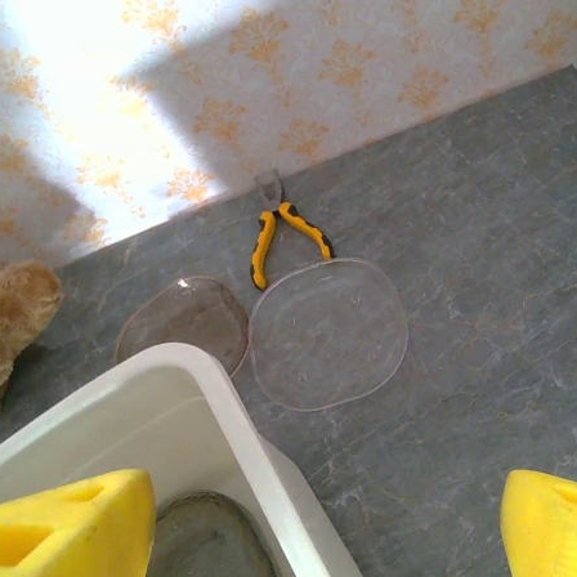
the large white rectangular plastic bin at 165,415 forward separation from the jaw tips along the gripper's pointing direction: 19.7 centimeters
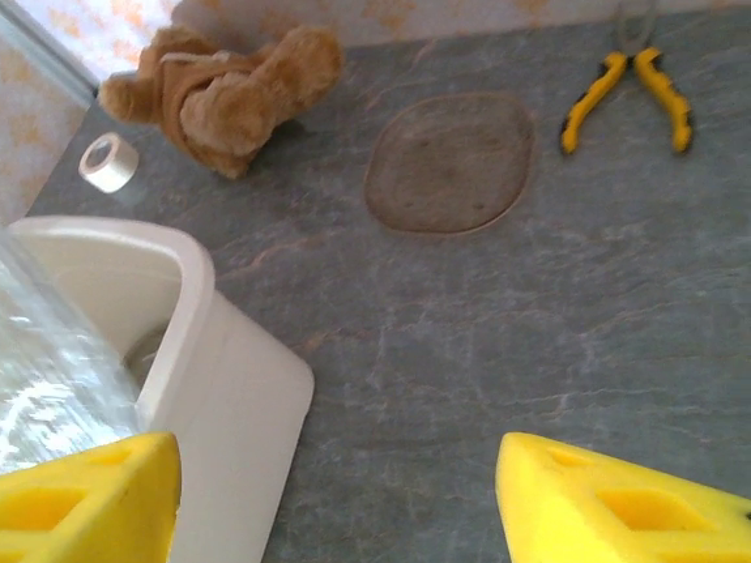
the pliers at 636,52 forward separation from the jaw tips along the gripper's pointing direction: 36.9 centimeters
